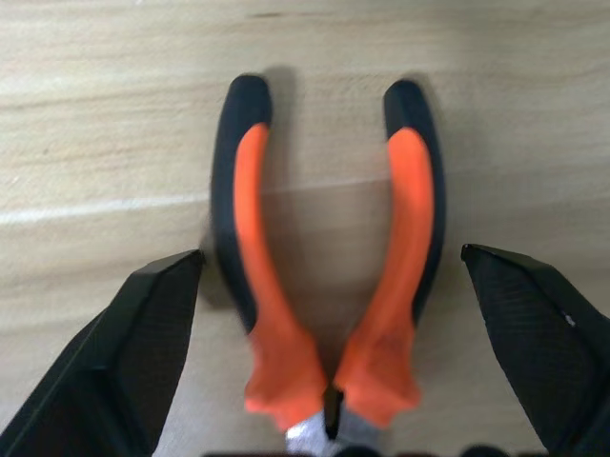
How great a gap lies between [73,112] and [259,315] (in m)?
0.081

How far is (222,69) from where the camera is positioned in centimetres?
11.3

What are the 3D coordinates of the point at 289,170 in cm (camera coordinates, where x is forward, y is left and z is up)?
(11.0, 0.3, 1.7)

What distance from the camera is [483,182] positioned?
113 mm

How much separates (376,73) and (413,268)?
6.2 centimetres

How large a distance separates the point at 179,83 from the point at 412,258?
0.084m

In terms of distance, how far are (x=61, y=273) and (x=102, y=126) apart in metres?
0.044

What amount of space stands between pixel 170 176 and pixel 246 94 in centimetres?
3.2

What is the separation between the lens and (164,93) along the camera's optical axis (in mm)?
111

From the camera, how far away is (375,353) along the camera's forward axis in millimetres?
91

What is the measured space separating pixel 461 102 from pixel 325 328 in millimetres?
81

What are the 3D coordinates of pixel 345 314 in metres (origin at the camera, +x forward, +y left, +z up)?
(0.106, -0.013, -0.024)

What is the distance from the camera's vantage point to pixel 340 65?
115mm

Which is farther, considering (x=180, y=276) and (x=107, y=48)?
(x=107, y=48)

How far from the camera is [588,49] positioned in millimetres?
121

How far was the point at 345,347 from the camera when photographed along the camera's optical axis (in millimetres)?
95

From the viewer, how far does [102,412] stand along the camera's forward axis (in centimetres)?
6.0

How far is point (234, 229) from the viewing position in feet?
0.301

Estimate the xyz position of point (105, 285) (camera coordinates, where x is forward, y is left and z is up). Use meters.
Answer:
(0.104, 0.054, -0.016)

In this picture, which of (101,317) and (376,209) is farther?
(376,209)

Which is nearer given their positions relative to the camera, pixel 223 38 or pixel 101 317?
pixel 101 317
